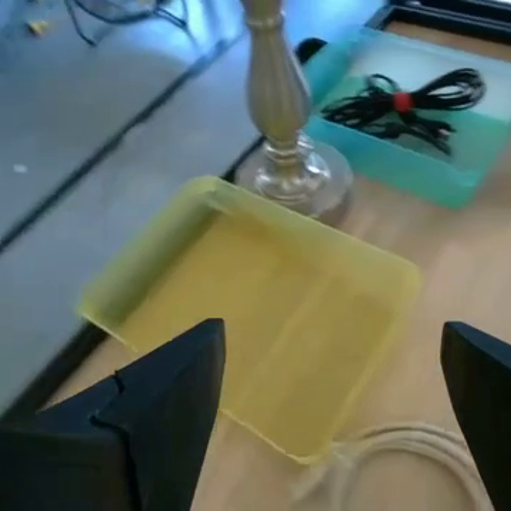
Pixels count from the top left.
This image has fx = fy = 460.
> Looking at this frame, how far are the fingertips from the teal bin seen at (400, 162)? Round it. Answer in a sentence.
Right now, the teal bin seen at (400, 162) is 16 inches from the gripper tips.
